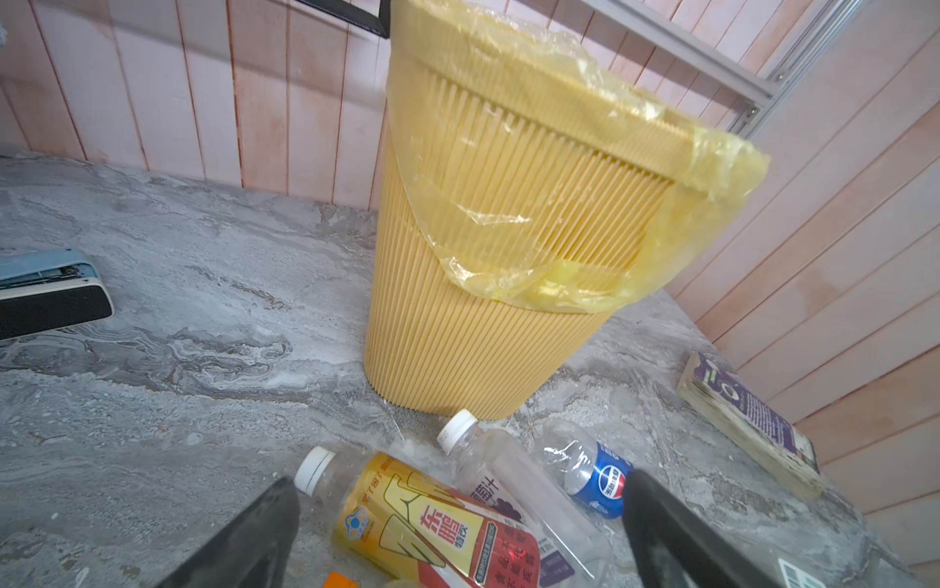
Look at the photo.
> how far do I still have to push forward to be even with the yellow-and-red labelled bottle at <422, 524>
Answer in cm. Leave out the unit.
7.6
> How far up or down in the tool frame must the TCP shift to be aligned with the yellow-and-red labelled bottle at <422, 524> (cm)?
13.8 down
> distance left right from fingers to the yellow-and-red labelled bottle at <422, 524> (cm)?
2.4 to the left
